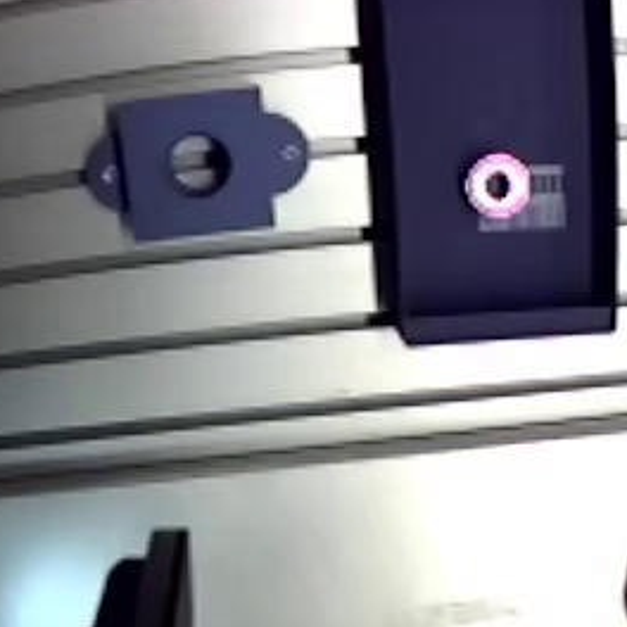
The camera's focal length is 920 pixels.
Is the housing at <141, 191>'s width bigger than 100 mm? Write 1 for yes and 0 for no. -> 0
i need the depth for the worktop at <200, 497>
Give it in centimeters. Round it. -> approximately 54 cm
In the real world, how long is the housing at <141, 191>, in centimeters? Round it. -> approximately 12 cm
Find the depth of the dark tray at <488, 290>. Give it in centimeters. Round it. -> approximately 50 cm
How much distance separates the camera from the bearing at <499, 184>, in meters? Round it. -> approximately 0.48 m
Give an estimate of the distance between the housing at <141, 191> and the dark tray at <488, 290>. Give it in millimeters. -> approximately 200 mm
